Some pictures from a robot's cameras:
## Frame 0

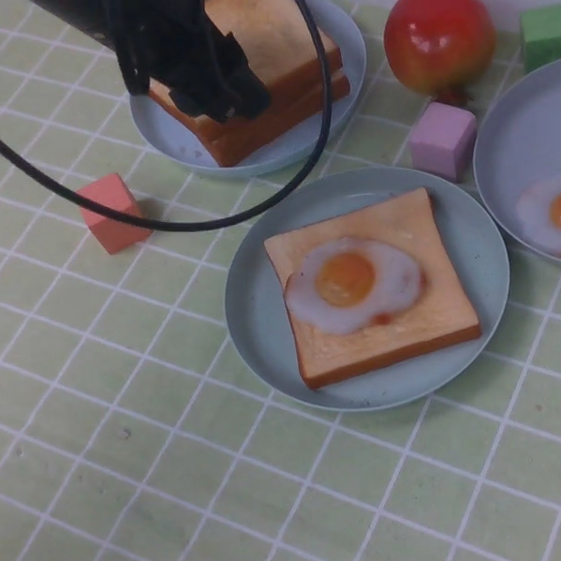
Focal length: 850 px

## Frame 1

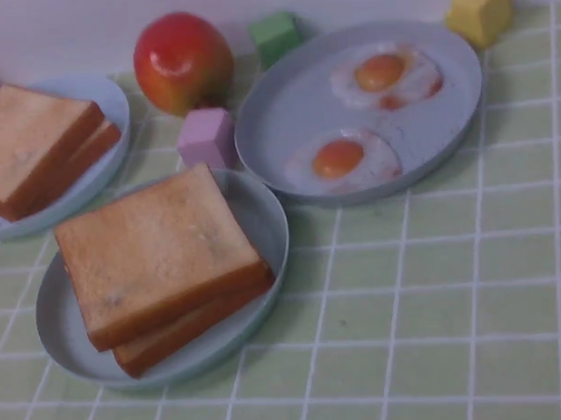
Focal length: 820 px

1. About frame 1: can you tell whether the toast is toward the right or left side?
Left
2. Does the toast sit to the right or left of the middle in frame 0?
Right
